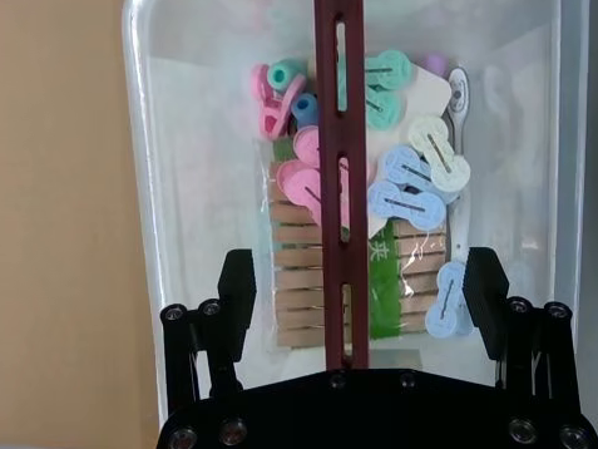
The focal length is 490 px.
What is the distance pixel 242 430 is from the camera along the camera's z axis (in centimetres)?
11.2

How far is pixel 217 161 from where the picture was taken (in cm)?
31.1

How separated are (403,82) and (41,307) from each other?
396 millimetres

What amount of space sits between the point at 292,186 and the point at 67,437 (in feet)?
1.241

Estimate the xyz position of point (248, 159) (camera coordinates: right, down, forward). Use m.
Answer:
(-0.035, -0.046, 0.352)

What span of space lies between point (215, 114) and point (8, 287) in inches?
12.46

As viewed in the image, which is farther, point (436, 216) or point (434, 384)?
point (436, 216)

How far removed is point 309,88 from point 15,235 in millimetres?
319

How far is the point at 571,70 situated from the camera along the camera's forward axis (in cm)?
19.9

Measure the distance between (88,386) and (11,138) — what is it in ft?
0.804

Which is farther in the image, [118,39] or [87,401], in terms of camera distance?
[87,401]

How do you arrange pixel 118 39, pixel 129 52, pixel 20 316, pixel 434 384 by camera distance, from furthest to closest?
1. pixel 20 316
2. pixel 118 39
3. pixel 129 52
4. pixel 434 384

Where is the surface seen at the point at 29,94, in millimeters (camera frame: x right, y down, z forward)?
(-237, -115, 442)

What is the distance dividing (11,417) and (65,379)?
0.079 meters

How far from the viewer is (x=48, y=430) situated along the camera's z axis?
0.510 m

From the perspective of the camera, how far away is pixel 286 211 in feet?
1.140

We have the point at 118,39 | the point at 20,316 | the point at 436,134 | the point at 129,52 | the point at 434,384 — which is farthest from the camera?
the point at 20,316

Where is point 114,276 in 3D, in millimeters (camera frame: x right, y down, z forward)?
(-169, 48, 463)

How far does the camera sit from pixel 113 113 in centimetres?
43.2

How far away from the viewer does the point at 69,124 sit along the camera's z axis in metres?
0.441

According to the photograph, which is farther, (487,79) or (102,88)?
(102,88)

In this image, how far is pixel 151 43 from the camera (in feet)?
0.767

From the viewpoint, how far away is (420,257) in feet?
1.157
